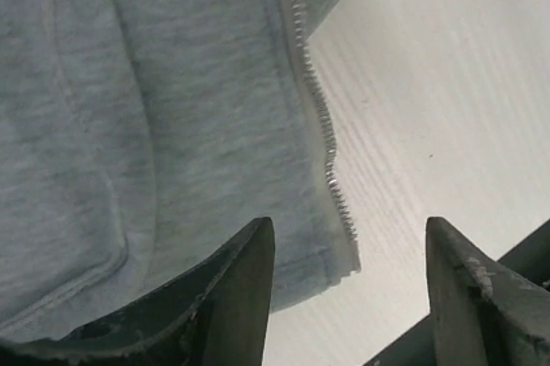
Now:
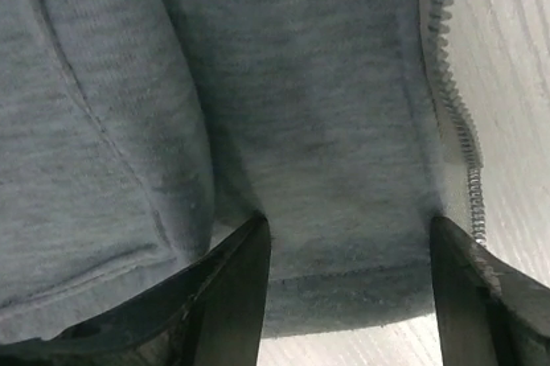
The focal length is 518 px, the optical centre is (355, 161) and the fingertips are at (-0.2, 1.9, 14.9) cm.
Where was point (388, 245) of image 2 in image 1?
[284, 244]
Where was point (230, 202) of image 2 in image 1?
[166, 215]
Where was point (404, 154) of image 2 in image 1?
[287, 153]
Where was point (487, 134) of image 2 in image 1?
[334, 123]
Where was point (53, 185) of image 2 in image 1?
[12, 217]
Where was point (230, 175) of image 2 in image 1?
[164, 188]
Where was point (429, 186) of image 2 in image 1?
[305, 184]
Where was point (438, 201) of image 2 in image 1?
[313, 198]
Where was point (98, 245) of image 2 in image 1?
[46, 274]
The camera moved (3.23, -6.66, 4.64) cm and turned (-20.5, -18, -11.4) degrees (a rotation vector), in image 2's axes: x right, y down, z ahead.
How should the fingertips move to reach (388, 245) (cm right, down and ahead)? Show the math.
Same point in image 1: (284, 244)
Lens distortion: small
With the camera's turn undone = (284, 244) rotated by (20.5, 18, 11.4) degrees = (453, 57)
Shift in y = 57 - 245 = -188 px
Pixels from centre = 57 - 161 = -104 px
Depth = (focal length · move down - pixels from centre · move ahead) / shift = (518 · (-6.66) - (-104) · 4.64) / (-188) = (-3449.88 - (-482.56)) / (-188) = -2967.32 / (-188) = 15.8 cm
Right of the camera = (x - centre x) · depth / focal length = (388 - 355) · 15.8 / 518 = 1.0 cm
Down from the camera = (y - centre y) · depth / focal length = (245 - 161) · 15.8 / 518 = 2.6 cm
Offset = (right, down, depth) - fingertips = (1.0, 2.6, 15.8) - (-0.2, 1.9, 14.9) = (1.2, 0.7, 0.9) cm
Would the fingertips close on that exact spot? maybe
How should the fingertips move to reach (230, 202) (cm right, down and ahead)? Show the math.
Same point in image 1: (166, 215)
Lens distortion: small
With the camera's turn undone = (166, 215) rotated by (20.5, 18, 11.4) degrees = (345, 7)
Shift in y = 7 - 202 = -195 px
Pixels from centre = 7 - 161 = -154 px
Depth = (focal length · move down - pixels from centre · move ahead) / shift = (518 · (-6.66) - (-154) · 4.64) / (-195) = (-3449.88 - (-714.56)) / (-195) = -2735.32 / (-195) = 14.0 cm
Right of the camera = (x - centre x) · depth / focal length = (230 - 355) · 14.0 / 518 = -3.4 cm
Down from the camera = (y - centre y) · depth / focal length = (202 - 161) · 14.0 / 518 = 1.1 cm
Offset = (right, down, depth) - fingertips = (-3.4, 1.1, 14.0) - (-0.2, 1.9, 14.9) = (-3.2, -0.8, -0.9) cm
Would the fingertips close on that exact spot? maybe
